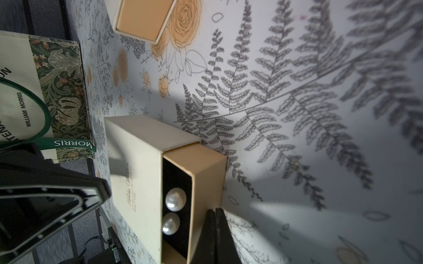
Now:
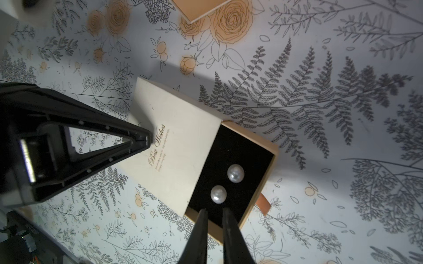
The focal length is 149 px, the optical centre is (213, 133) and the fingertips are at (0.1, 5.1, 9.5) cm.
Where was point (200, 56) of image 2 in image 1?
[169, 73]
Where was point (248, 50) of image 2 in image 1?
[205, 42]
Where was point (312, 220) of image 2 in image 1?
out of view
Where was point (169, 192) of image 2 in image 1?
[146, 236]
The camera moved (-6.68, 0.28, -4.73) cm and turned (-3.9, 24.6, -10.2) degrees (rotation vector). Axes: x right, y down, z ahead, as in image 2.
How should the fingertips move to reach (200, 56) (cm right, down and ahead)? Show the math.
Same point in image 1: (169, 73)
Lens distortion: small
With the camera's turn undone = (169, 73) rotated by (3.9, -24.6, 10.2) degrees = (98, 28)
Parallax in x = 98 - 200 = -102 px
Pixels from centre = 98 - 213 = -115 px
Depth = (focal length * move right - pixels from centre * move ahead) / parallax = (149 * (-6.68) - (-115) * (-4.73)) / (-102) = (-995.32 - 543.95) / (-102) = -1539.27 / (-102) = 15.1 cm
Right of the camera ~ -1.3 cm
Down from the camera ~ -7.3 cm
Offset = (right, down, depth) - fingertips = (-1.3, -7.3, 15.1) - (0.1, 5.1, 9.5) = (-1.4, -12.4, 5.6) cm
Between the fingers? no
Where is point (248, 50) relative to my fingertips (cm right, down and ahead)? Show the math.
Same point in image 1: (205, 42)
Lens distortion: small
With the camera's turn undone = (205, 42) rotated by (3.9, -24.6, 10.2) degrees = (154, 11)
Parallax in x = 154 - 248 = -94 px
Pixels from centre = 154 - 213 = -59 px
Depth = (focal length * move right - pixels from centre * move ahead) / parallax = (149 * (-6.68) - (-59) * (-4.73)) / (-94) = (-995.32 - 279.07) / (-94) = -1274.39 / (-94) = 13.6 cm
Right of the camera ~ 3.2 cm
Down from the camera ~ -7.2 cm
Offset = (right, down, depth) - fingertips = (3.2, -7.2, 13.6) - (0.1, 5.1, 9.5) = (3.1, -12.3, 4.1) cm
Between the fingers? no
